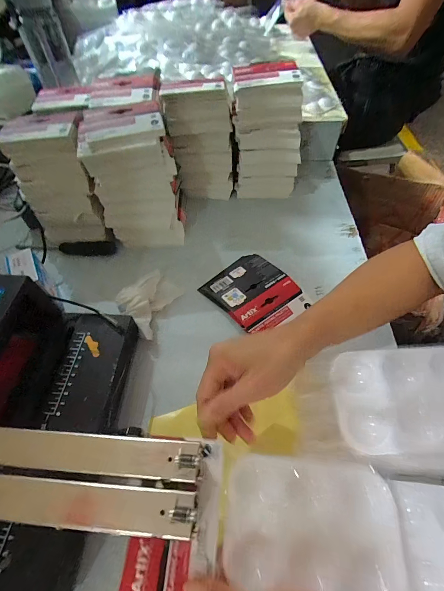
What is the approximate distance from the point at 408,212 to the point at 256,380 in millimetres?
835

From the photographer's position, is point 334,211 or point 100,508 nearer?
point 100,508

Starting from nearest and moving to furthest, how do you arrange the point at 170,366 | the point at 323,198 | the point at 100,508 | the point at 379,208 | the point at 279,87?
the point at 100,508
the point at 170,366
the point at 279,87
the point at 323,198
the point at 379,208

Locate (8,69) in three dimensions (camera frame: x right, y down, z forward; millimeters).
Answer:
(-404, -428, 545)

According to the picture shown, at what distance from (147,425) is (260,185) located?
44.1 cm

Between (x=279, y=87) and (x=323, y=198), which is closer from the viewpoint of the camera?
(x=279, y=87)

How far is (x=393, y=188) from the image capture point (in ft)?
2.576

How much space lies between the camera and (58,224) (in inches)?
17.89

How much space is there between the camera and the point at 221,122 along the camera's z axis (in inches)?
17.88

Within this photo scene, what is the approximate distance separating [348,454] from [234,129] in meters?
0.470

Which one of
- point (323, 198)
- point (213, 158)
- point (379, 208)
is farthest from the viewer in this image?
point (379, 208)

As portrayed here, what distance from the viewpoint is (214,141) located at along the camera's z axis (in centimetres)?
48.0

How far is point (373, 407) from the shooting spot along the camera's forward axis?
0.809 ft

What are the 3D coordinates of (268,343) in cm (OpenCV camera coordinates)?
(4.0, 4.1, 24.3)

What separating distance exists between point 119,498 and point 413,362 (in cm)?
26.4

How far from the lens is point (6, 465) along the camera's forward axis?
8.26 inches

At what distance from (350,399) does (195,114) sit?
44.3 centimetres

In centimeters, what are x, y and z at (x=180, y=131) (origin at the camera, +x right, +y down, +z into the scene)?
(-6.8, -26.5, 46.6)

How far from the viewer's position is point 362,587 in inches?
7.50

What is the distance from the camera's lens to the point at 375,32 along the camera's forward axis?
2.188 feet

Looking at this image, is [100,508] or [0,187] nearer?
[100,508]

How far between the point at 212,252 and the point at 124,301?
0.163 m

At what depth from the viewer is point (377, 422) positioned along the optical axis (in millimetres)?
241
